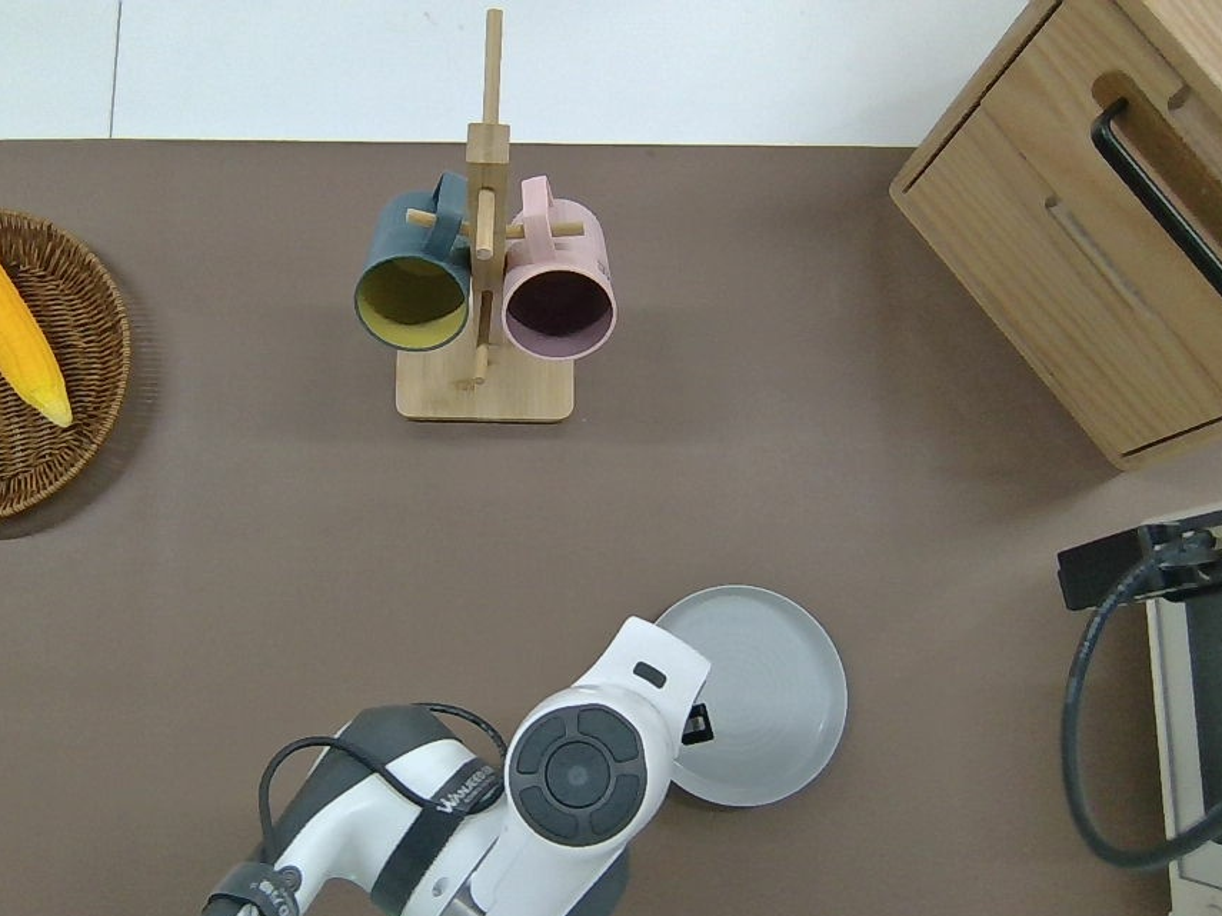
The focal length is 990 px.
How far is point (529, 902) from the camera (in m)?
0.503
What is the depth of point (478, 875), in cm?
51.4
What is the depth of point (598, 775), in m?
0.488
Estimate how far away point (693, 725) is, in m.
0.722
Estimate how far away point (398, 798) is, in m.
0.534
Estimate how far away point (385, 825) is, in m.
0.530
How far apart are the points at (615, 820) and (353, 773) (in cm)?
14.7
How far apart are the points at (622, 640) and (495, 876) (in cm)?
19.0
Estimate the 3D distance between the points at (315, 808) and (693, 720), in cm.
30.9
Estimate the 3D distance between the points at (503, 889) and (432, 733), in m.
0.099
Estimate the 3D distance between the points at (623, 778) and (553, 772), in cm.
3.4
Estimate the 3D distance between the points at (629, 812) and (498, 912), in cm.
9.1
